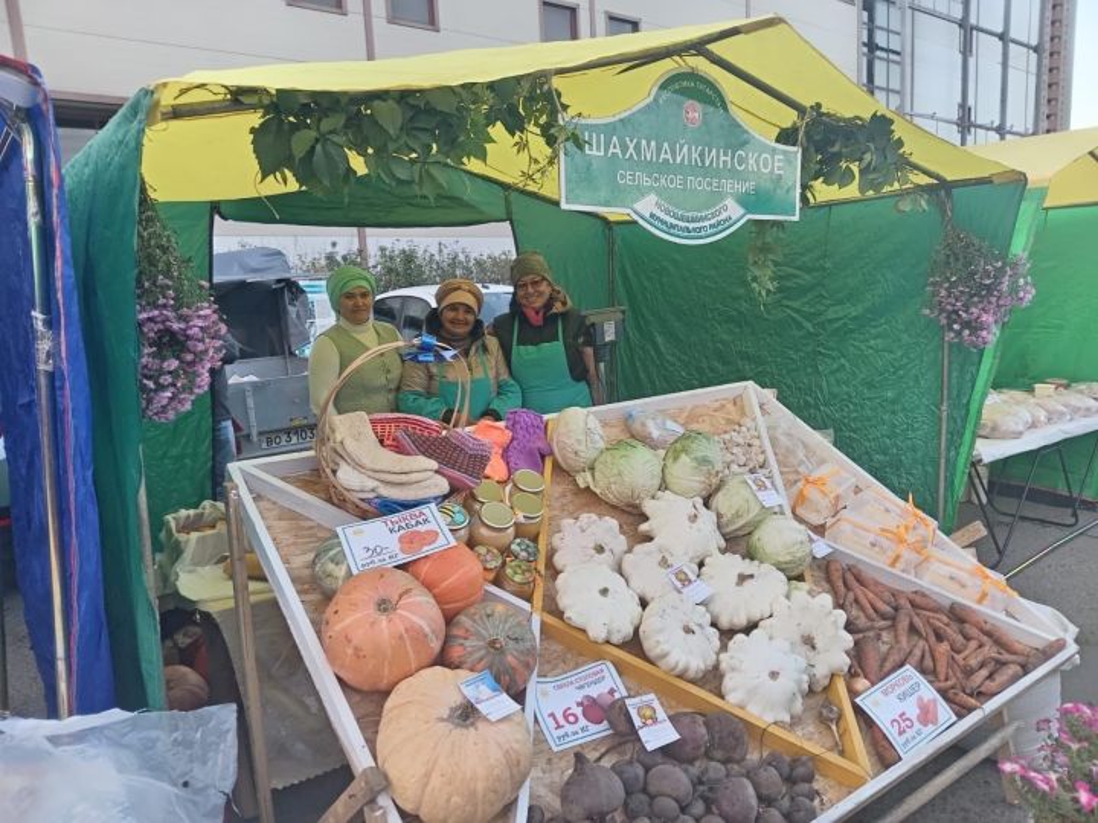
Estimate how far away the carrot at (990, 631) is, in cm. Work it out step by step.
Endpoints: (950, 605), (1027, 655)
Real span ≈ 37.4 cm
Span in the image = sqrt((1027 - 950)^2 + (655 - 605)^2) = 92 px
Focal length ≈ 760 px
Depth = focal length * real span / span in the image = 760 * 37.4 / 92 = 309.0 cm
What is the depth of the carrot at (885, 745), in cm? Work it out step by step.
Endpoints: (869, 724), (894, 764)
Real span ≈ 15.7 cm
Span in the image = sqrt((894 - 869)^2 + (764 - 724)^2) = 47 px
Depth = focal length * real span / span in the image = 760 * 15.7 / 47 = 253.9 cm
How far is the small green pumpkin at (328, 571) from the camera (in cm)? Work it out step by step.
Endpoints: (321, 544), (338, 589)
Real span ≈ 14.9 cm
Span in the image = sqrt((338 - 321)^2 + (589 - 544)^2) = 48 px
Depth = focal length * real span / span in the image = 760 * 14.9 / 48 = 235.9 cm
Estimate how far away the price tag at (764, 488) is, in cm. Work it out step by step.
Endpoints: (753, 473), (777, 509)
Real span ≈ 19.3 cm
Span in the image = sqrt((777 - 753)^2 + (509 - 473)^2) = 43 px
Depth = focal length * real span / span in the image = 760 * 19.3 / 43 = 341.1 cm
